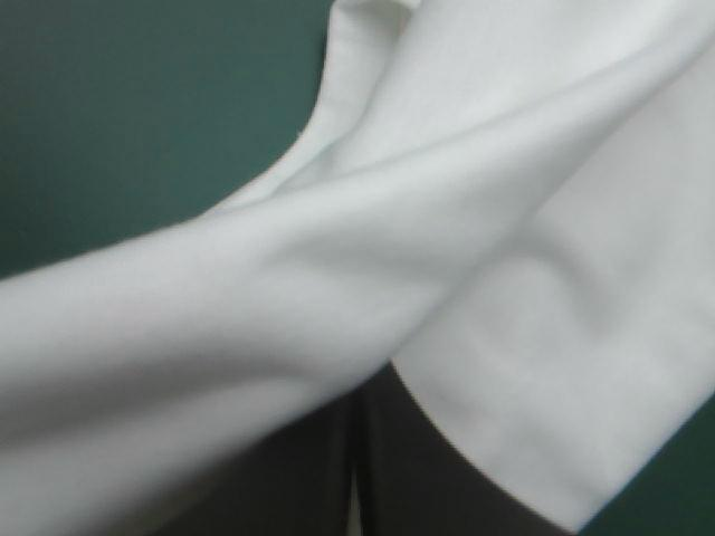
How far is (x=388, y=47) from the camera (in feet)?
0.434

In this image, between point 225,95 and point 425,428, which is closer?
point 425,428

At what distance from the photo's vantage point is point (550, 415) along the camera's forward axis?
0.129 metres

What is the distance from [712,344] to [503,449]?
63mm

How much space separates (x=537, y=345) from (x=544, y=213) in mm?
33

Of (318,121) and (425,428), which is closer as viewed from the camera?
(425,428)

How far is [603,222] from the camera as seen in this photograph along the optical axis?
5.69 inches

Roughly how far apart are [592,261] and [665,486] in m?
0.059

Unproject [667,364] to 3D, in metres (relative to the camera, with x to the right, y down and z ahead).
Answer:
(0.078, 0.031, 0.139)

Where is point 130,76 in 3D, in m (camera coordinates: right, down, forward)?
(-0.048, -0.036, 0.121)

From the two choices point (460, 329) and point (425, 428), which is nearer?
point (425, 428)

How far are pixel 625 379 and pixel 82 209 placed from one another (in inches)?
5.15

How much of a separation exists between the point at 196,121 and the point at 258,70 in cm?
1.9

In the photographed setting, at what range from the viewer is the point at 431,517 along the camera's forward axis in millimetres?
61

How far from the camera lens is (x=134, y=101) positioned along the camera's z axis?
0.397 ft

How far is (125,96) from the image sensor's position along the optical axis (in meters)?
0.121

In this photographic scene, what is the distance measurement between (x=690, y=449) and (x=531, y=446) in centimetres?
4.8

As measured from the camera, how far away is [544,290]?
0.137m

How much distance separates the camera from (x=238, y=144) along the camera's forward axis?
4.92 inches

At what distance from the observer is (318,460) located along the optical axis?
75 mm

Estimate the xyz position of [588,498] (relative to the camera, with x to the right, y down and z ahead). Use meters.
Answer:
(0.054, 0.059, 0.128)
